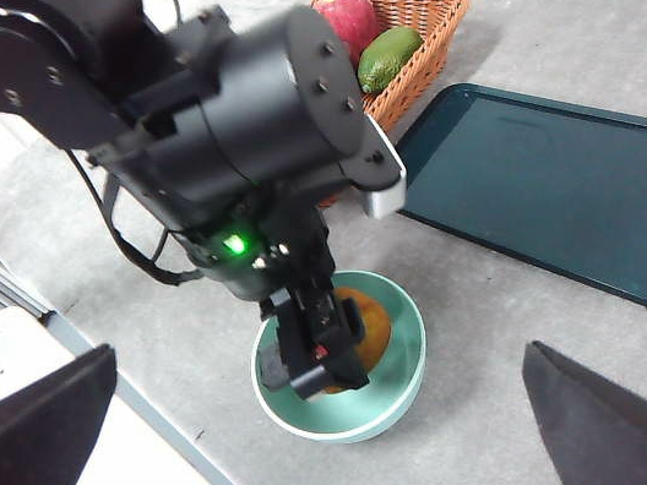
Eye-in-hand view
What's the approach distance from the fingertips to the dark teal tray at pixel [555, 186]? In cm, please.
32.2
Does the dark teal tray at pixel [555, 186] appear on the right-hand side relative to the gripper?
Yes.
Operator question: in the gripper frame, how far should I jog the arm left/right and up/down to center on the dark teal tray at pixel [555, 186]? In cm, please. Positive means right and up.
18.9, -5.9
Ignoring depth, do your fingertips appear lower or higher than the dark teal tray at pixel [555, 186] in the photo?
Lower.
